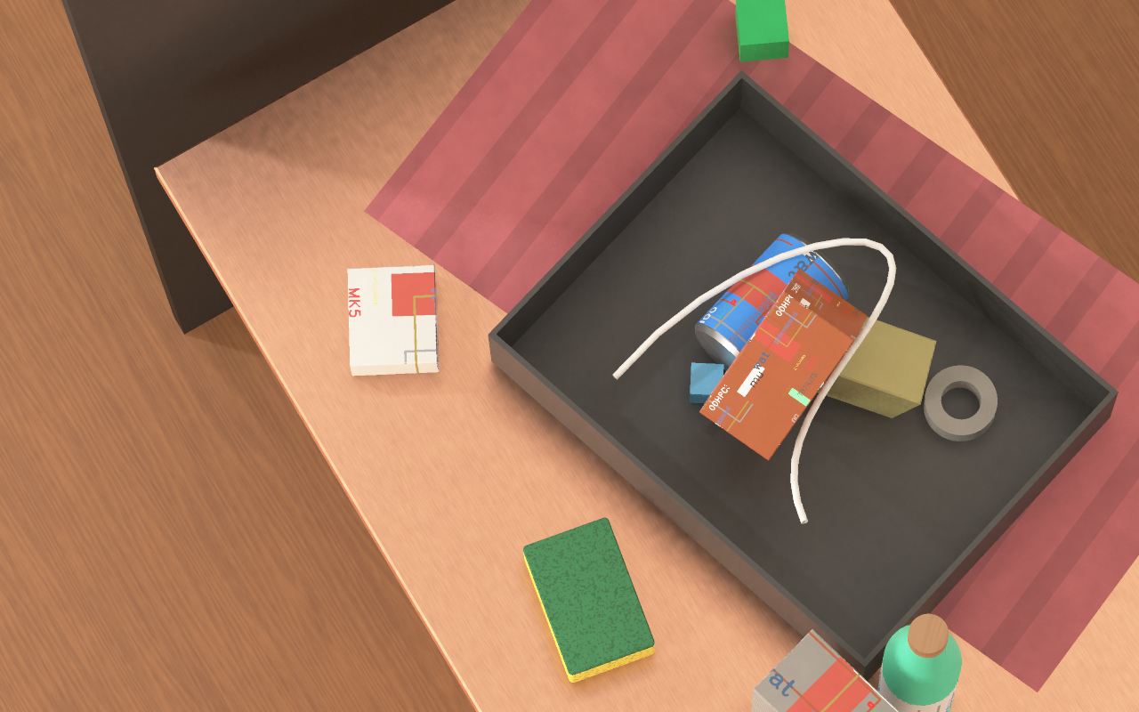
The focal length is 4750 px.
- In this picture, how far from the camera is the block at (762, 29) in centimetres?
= 388
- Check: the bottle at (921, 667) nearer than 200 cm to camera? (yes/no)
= no
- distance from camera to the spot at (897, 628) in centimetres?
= 370
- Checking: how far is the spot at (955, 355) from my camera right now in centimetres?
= 383
